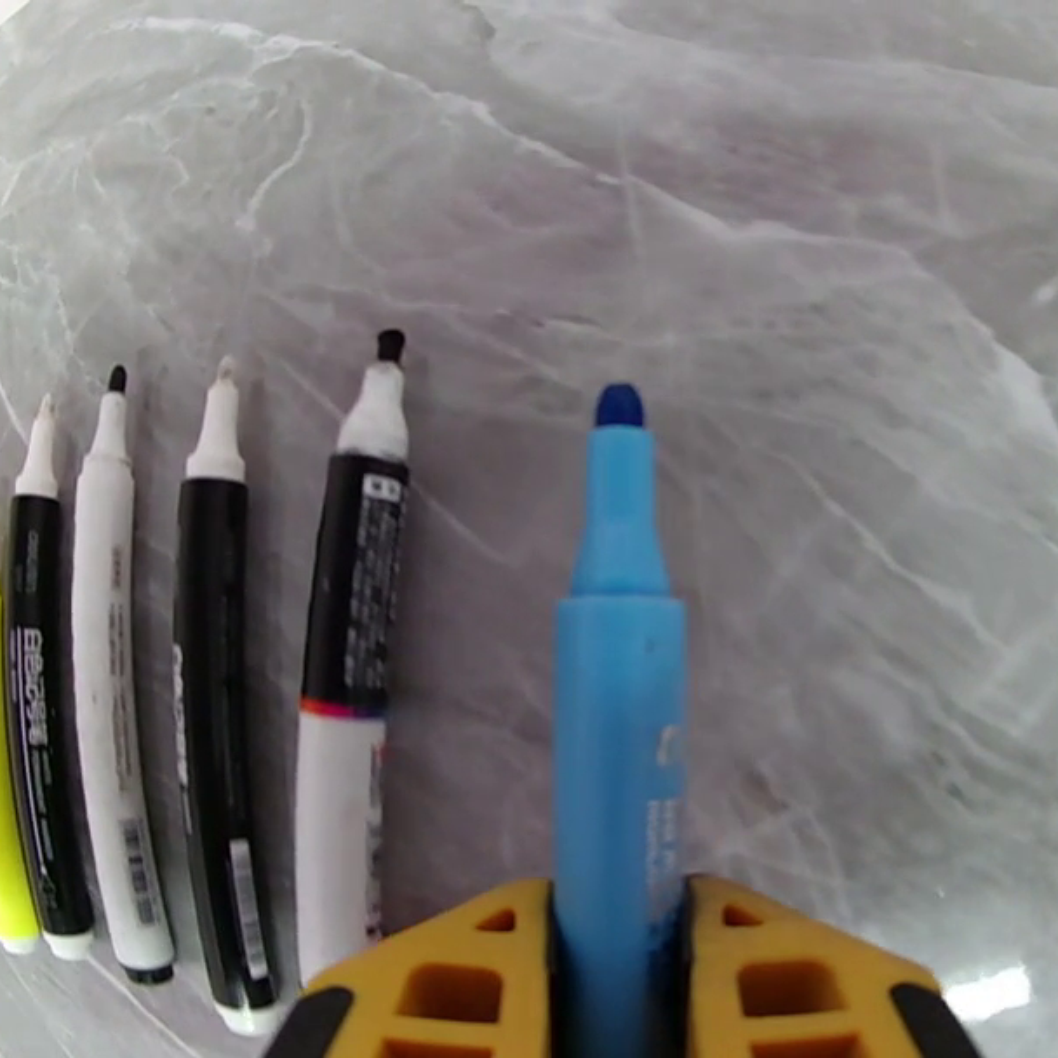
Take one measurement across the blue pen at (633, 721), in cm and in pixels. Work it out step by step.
Physical span ≈ 1.4 cm
Edges: (555, 721), (684, 721)
Span in pixels = 684 − 555 = 129 px
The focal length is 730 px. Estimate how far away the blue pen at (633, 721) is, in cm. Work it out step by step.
Distance from the camera = focal length × physical span / span in pixels = 730 × 1.4 / 129 = 7.9 cm
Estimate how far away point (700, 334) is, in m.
0.130
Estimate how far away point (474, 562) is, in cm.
12.8
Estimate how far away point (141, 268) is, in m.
0.143
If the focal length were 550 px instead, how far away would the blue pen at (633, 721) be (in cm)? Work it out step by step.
Distance from the camera = focal length × physical span / span in pixels = 550 × 1.4 / 129 = 6.0 cm
